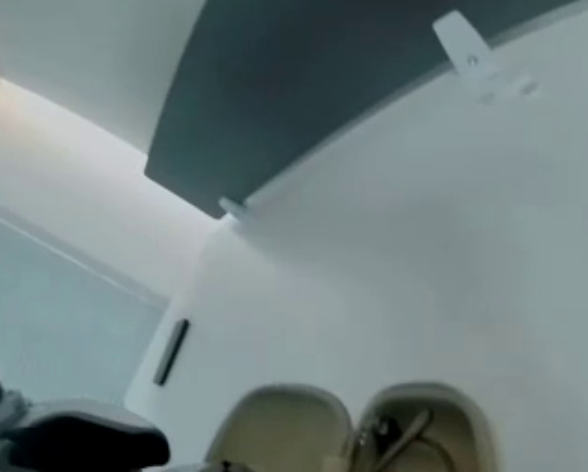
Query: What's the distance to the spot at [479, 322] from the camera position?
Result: Around 14.4 cm.
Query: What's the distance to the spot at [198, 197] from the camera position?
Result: Around 69.7 cm.
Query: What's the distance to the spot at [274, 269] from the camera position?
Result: Around 37.2 cm.
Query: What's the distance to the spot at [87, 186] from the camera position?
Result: Around 79.2 cm.
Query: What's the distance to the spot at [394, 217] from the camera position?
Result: Around 25.2 cm.
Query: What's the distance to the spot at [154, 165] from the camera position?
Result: Around 62.3 cm.
